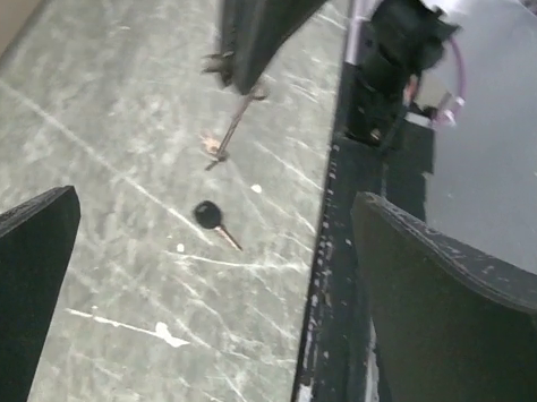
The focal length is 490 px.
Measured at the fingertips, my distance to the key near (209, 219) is 36 cm.
